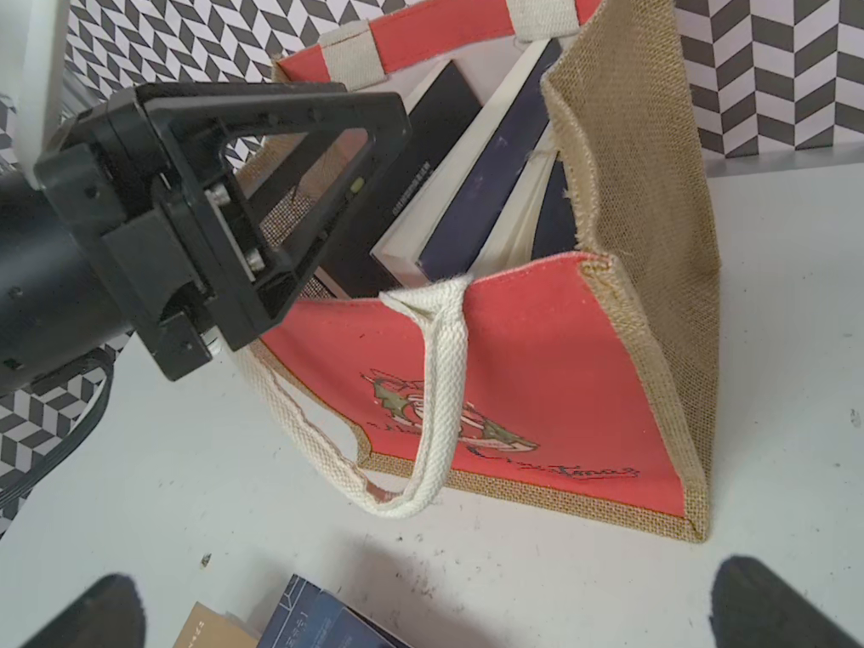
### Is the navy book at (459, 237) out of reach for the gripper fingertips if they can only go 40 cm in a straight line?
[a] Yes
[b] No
[b]

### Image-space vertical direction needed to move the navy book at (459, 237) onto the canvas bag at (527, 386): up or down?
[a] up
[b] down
[b]

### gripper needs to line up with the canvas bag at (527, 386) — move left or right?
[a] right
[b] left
[a]

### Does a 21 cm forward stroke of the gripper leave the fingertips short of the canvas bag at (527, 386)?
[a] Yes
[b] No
[b]

